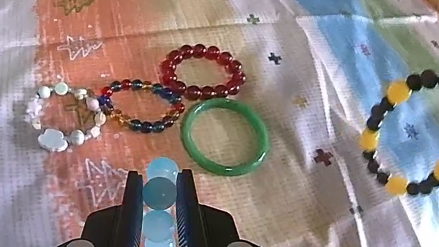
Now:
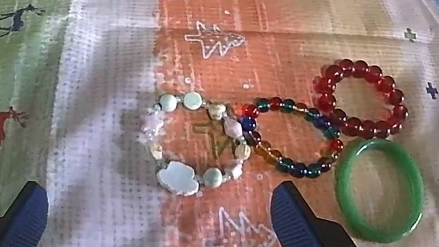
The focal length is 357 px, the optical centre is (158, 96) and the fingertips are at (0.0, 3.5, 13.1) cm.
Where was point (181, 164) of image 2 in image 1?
[54, 130]
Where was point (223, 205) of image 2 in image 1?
[88, 157]
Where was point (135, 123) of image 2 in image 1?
[21, 109]
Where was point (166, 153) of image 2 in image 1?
[44, 125]
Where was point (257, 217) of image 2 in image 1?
[116, 163]
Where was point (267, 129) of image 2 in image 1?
[121, 102]
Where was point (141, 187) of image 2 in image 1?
[29, 151]
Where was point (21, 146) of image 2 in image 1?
out of view
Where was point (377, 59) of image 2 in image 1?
[218, 41]
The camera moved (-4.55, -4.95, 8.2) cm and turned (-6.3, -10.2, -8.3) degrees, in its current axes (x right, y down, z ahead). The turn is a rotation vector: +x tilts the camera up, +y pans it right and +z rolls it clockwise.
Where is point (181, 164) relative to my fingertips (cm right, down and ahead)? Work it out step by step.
Match in image 1: (54, 130)
Lens distortion: small
With the camera's turn undone = (54, 130) rotated by (6.3, 10.2, 8.3) degrees = (119, 80)
Shift in y = 80 - 164 = -84 px
Pixels from centre = 80 - 96 = -16 px
Depth = (focal length · move down - pixels from centre · move ahead) / shift = (357 · (-4.95) - (-16) · 8.2) / (-84) = (-1767.15 - (-131.2)) / (-84) = -1635.95 / (-84) = 19.5 cm
Right of the camera = (x - centre x) · depth / focal length = (181 - 158) · 19.5 / 357 = 1.3 cm
Down from the camera = (y - centre y) · depth / focal length = (164 - 96) · 19.5 / 357 = 3.7 cm
From the fingertips = (right, down, depth) - fingertips = (1.3, 3.7, 19.5) - (0.0, 3.5, 13.1) = (1.3, 0.2, 6.4) cm
Would closing now pinch that exact spot? no
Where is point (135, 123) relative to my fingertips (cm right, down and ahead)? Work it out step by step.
Match in image 1: (21, 109)
Lens distortion: small
With the camera's turn undone = (21, 109) rotated by (6.3, 10.2, 8.3) degrees = (92, 55)
Shift in y = 55 - 123 = -68 px
Pixels from centre = 55 - 96 = -41 px
Depth = (focal length · move down - pixels from centre · move ahead) / shift = (357 · (-4.95) - (-41) · 8.2) / (-68) = (-1767.15 - (-336.2)) / (-68) = -1430.95 / (-68) = 21.0 cm
Right of the camera = (x - centre x) · depth / focal length = (135 - 158) · 21.0 / 357 = -1.4 cm
Down from the camera = (y - centre y) · depth / focal length = (123 - 96) · 21.0 / 357 = 1.6 cm
From the fingertips = (right, down, depth) - fingertips = (-1.4, 1.6, 21.0) - (0.0, 3.5, 13.1) = (-1.4, -1.9, 7.9) cm
Would closing now pinch that exact spot? no
